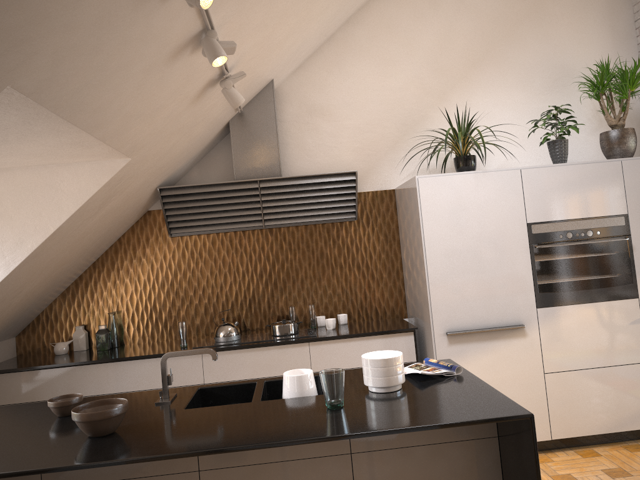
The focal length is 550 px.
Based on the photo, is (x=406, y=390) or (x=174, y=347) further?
(x=174, y=347)

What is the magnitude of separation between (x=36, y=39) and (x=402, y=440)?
1.97 m

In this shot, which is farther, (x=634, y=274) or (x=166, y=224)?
(x=166, y=224)

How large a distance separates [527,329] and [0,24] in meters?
3.53

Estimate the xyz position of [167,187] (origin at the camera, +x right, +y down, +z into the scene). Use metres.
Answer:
(-1.15, -0.22, 4.20)

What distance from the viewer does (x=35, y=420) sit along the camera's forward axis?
2.43 meters

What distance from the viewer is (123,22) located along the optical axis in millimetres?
2101

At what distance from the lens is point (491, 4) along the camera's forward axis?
4812 millimetres

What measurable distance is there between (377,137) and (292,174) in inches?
31.0

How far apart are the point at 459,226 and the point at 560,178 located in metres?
0.81

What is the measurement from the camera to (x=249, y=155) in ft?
14.1

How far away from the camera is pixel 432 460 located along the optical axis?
2.22 metres

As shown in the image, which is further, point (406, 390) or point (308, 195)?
point (308, 195)

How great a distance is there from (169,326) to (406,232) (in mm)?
2054

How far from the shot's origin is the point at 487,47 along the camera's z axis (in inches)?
188

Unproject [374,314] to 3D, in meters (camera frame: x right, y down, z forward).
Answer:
(0.45, 0.81, 4.58)

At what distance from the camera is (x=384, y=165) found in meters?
4.67

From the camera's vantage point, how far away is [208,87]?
3.37 metres

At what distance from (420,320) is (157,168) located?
7.22 feet

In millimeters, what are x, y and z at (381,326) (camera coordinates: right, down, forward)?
(465, 831, 4182)

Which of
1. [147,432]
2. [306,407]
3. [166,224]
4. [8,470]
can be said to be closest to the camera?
[8,470]

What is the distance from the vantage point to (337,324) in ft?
14.9

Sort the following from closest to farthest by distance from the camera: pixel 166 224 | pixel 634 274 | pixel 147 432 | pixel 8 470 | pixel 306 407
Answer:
pixel 8 470, pixel 147 432, pixel 306 407, pixel 634 274, pixel 166 224
